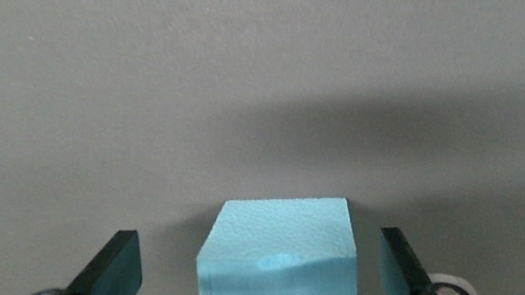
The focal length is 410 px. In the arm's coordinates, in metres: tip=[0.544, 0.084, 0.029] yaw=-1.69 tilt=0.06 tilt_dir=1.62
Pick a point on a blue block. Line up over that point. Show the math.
Blue block: at (278, 266)
Where the gripper would land: (261, 255)
Gap right in the image ≈ 0.010 m
Gap up in the image ≈ 0.010 m (measured in the arm's xy plane; from this camera angle, the point appears below the landing spot)
Image right, in the arm's axes = (cos(yaw), sin(yaw)) = (cos(-1.69), sin(-1.69)) = (-0.119, -0.993)
Image up, in the arm's axes = (-sin(yaw), cos(yaw)) = (0.993, -0.119)
Move = gap right × image right + gap up × image up = 0.010 × (-0.119, -0.993) + 0.010 × (0.993, -0.119) = (0.009, -0.011) m
Goal = tip + move = (0.544, 0.084) + (0.009, -0.011) = (0.553, 0.073) m
Distance to move = √(0.009² + (-0.011)²) = 0.014 m
Lined up already (within 0.02 m)? 0.014 < 0.02, so yes
